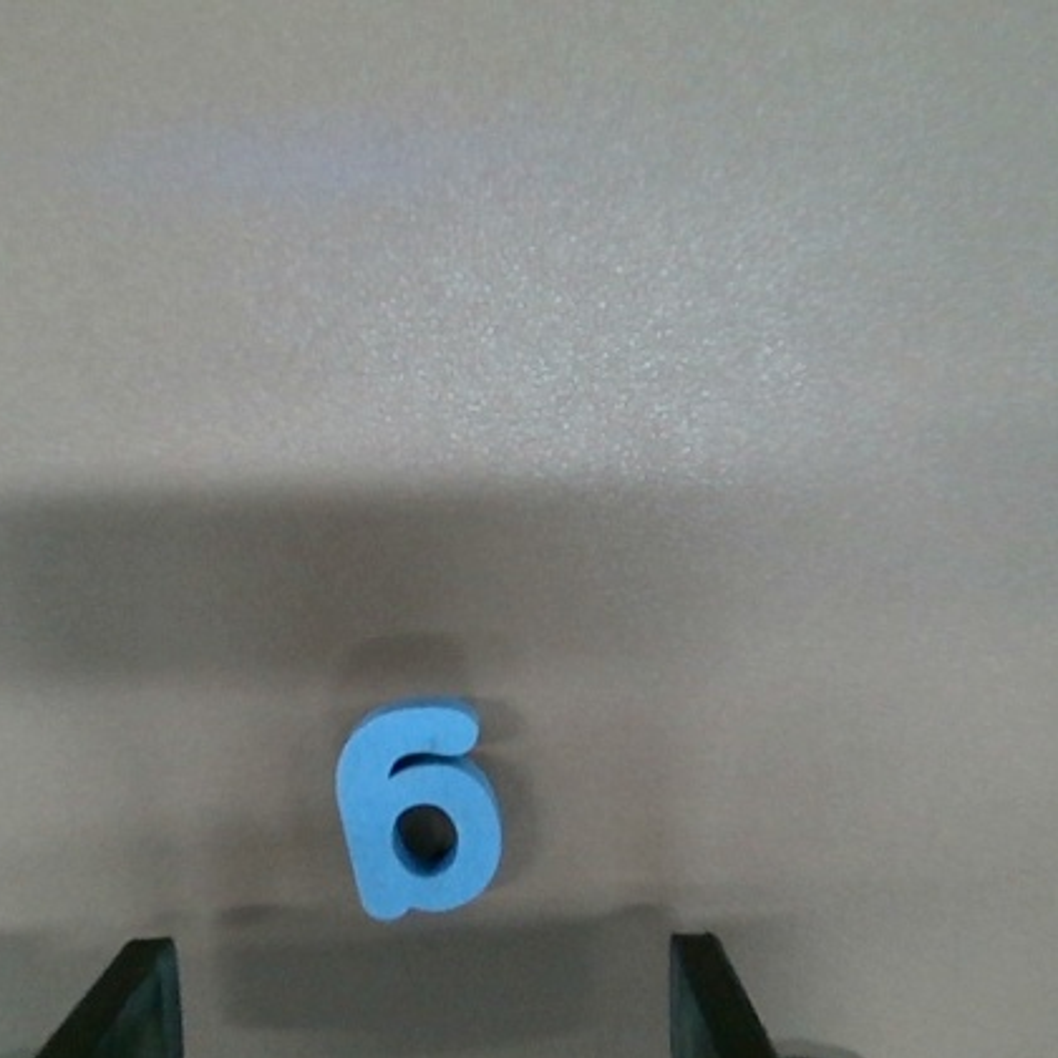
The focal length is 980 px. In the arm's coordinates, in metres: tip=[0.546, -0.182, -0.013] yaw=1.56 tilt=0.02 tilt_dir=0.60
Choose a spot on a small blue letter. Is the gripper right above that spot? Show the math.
Small blue letter: at (401, 762)
Where the gripper would land: (424, 963)
Offset right in the picture ≈ -0.002 m
Offset up in the picture ≈ 0.038 m
Picture right, in the arm's axes = (cos(yaw), sin(yaw)) = (cos(1.56), sin(1.56)) = (0.011, 1.000)
Picture up, in the arm's axes = (-sin(yaw), cos(yaw)) = (-1.000, 0.011)
Move = offset right × picture right + offset up × picture up = -0.002 × (0.011, 1.000) + 0.038 × (-1.000, 0.011) = (-0.038, -0.002) m
Target = tip + move = (0.546, -0.182) + (-0.038, -0.002) = (0.508, -0.184) m
Distance to move = √((-0.038)² + (-0.002)²) = 0.038 m
Lined up (within 0.02 m)? 0.038 ≥ 0.02, so no
